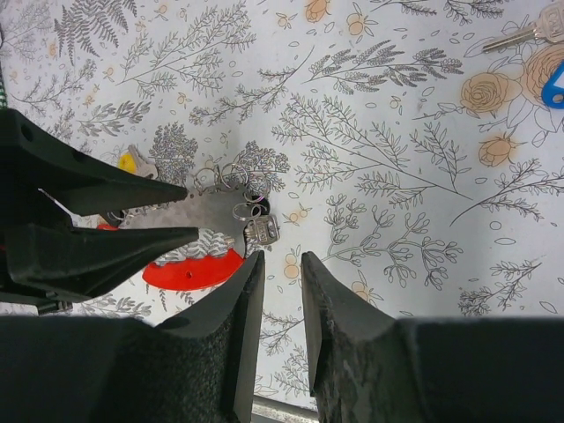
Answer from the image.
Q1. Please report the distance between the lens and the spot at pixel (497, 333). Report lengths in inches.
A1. Approximately 1.3 inches.

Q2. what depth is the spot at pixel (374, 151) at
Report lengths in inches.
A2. 10.0 inches from the camera.

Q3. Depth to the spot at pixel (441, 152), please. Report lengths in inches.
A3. Its depth is about 9.3 inches.

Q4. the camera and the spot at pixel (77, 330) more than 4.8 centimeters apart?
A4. no

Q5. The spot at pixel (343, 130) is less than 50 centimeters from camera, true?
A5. yes

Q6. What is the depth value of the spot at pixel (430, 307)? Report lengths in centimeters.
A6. Depth: 23.7 centimeters.

